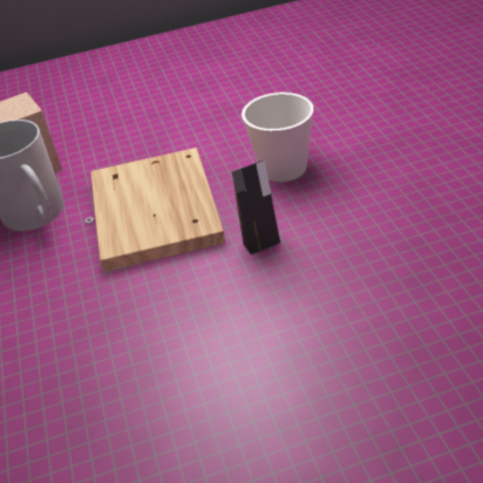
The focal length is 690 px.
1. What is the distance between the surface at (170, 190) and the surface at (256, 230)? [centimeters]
16 centimeters
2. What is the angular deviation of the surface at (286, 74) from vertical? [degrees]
90 degrees
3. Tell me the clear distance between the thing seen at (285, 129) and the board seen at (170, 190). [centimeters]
7 centimeters
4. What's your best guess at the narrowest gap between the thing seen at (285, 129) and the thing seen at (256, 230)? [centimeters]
9 centimeters
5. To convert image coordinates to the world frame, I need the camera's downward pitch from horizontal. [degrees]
41 degrees
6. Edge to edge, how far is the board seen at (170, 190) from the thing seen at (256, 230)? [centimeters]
2 centimeters
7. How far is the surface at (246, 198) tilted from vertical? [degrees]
11 degrees
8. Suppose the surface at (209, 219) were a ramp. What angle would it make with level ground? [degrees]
0 degrees
